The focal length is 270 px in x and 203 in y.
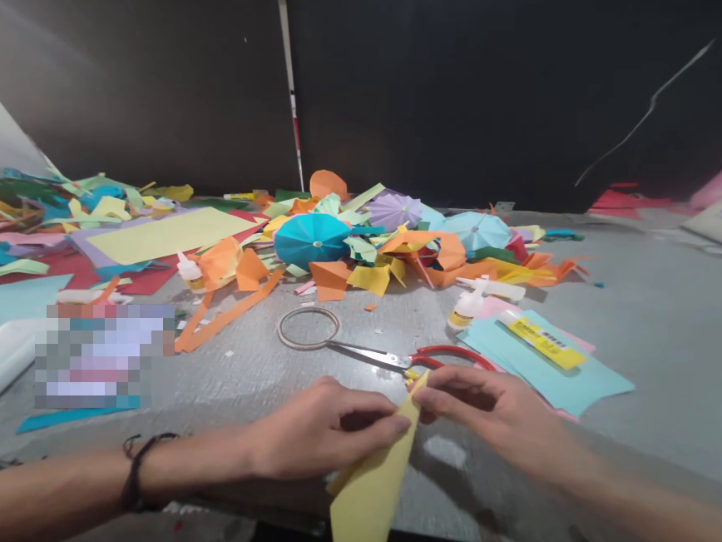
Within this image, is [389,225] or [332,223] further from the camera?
[389,225]

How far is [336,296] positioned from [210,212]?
0.522 meters

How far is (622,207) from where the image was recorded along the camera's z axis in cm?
88.1

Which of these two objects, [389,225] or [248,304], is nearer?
[248,304]

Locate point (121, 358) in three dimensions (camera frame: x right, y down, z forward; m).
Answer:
(-0.298, 0.145, 0.306)

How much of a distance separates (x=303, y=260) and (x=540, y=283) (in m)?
0.416

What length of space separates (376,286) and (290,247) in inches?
6.69

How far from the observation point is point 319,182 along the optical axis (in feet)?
2.276

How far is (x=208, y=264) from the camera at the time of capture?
1.268 ft

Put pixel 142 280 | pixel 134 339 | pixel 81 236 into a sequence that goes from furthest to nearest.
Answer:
pixel 81 236
pixel 142 280
pixel 134 339

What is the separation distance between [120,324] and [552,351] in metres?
0.538

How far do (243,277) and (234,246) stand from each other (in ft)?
0.222

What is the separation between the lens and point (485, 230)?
0.552 m

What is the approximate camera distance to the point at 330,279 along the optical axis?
44.3 centimetres

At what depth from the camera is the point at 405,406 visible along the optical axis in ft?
0.744

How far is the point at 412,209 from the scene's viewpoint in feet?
1.919

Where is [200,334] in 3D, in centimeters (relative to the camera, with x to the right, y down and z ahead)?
(-22.0, 11.5, 34.8)

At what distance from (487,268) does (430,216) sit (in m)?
0.224

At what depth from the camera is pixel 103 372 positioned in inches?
11.39

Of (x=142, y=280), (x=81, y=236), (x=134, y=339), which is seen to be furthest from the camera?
(x=81, y=236)

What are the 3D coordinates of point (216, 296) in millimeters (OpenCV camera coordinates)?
(-235, 56, 416)

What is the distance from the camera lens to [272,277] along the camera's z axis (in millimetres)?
447
